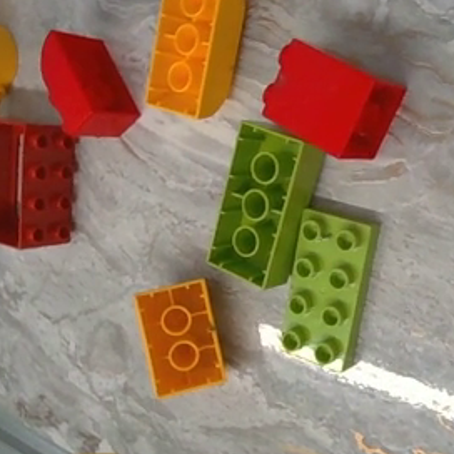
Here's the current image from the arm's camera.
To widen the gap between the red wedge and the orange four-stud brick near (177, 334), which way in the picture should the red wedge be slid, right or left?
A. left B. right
A.
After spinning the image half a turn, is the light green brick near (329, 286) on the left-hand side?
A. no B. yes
B.
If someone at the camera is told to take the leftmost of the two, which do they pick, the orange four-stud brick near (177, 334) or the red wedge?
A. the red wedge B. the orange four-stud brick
A.
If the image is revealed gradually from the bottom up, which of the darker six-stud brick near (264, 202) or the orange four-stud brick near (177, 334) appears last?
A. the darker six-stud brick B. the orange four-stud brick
A.
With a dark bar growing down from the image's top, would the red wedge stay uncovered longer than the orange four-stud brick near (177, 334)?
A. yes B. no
B.
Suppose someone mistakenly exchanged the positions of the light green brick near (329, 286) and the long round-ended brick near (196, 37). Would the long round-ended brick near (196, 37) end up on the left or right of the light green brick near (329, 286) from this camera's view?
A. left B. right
B.
